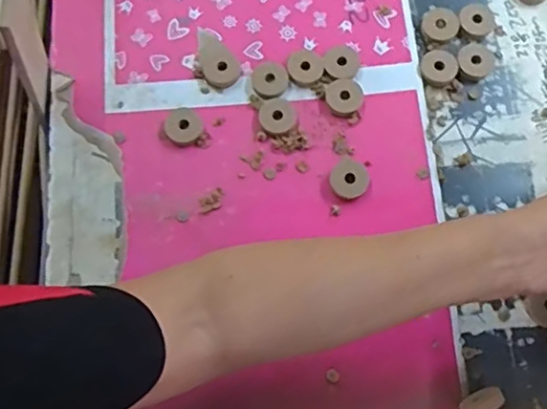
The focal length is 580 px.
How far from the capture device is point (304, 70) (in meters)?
0.553

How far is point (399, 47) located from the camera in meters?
0.563

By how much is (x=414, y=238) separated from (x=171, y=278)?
164mm

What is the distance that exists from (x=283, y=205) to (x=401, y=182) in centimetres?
10.9

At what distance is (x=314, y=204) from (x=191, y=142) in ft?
0.419

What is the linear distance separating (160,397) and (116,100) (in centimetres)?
30.1

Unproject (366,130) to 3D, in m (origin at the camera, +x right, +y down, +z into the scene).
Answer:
(0.087, -0.069, 0.541)

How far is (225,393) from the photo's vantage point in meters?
0.485

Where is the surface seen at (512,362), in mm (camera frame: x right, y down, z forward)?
(202, 134, 492)

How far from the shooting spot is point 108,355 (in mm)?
324

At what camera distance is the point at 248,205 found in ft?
1.729

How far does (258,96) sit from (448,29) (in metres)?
0.197

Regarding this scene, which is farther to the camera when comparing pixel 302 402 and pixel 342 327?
pixel 302 402

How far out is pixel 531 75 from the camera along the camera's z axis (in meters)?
0.562

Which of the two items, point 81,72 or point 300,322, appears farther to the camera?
point 81,72

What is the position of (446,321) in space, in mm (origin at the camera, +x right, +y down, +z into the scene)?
(149, 101, 502)

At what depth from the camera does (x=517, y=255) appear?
0.395m

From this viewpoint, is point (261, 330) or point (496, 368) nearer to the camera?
point (261, 330)

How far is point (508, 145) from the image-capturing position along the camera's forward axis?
1.783 feet

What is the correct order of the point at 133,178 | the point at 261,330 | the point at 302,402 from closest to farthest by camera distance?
the point at 261,330, the point at 302,402, the point at 133,178

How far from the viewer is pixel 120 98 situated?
21.70 inches

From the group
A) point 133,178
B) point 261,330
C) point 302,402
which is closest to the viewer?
point 261,330

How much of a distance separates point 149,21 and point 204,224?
0.214 m
